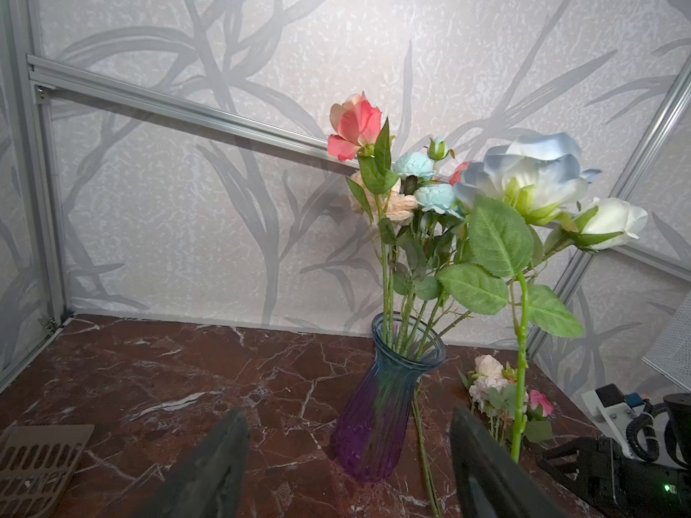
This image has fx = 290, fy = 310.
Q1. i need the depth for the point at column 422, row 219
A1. 405 mm.

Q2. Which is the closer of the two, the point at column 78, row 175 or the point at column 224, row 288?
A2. The point at column 78, row 175.

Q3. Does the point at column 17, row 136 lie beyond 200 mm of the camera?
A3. Yes.

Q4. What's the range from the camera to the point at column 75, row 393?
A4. 432 mm.

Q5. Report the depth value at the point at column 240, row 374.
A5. 535 mm.

